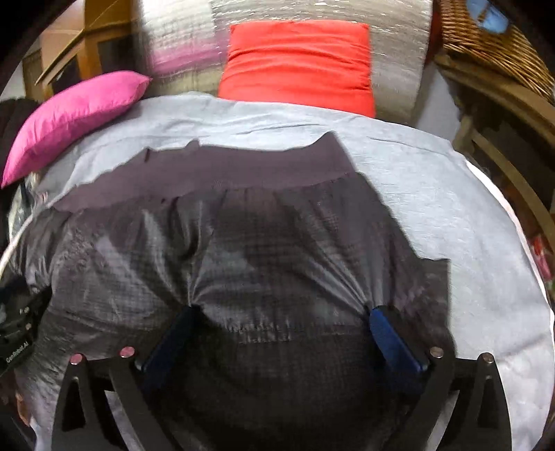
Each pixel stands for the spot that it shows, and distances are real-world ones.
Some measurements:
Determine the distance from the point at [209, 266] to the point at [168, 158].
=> 0.204 m.
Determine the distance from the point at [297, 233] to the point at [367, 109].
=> 0.429 m.
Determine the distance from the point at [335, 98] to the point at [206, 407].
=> 0.511 m.
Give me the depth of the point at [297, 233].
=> 0.135 m.
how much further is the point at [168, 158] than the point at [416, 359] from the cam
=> 0.183 m.
